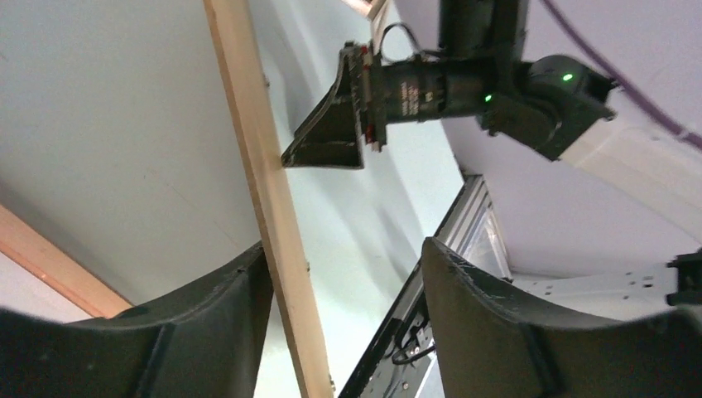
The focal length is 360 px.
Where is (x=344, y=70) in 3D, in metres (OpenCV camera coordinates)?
(-0.007, -0.103, 0.286)

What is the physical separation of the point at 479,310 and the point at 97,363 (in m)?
0.073

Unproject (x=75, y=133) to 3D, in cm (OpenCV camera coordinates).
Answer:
(-20.7, -4.9, 26.2)

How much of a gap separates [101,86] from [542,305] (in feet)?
1.074

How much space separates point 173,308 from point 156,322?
0.014 meters

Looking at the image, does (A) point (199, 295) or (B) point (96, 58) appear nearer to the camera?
(A) point (199, 295)

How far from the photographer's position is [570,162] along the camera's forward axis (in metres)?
0.294

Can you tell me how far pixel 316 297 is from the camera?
43.2 centimetres

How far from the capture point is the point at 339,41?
469 millimetres

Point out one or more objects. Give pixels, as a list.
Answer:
- board (266,190)

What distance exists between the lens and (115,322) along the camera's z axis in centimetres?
6.4

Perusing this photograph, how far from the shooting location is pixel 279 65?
397 millimetres

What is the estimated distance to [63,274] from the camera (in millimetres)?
243

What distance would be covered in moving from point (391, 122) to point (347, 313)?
0.271 m

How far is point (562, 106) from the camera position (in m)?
0.275

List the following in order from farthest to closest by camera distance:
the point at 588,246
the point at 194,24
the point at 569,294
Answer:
the point at 588,246 > the point at 569,294 > the point at 194,24

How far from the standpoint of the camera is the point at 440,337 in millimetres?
120

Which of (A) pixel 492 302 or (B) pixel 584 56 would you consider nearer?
(A) pixel 492 302
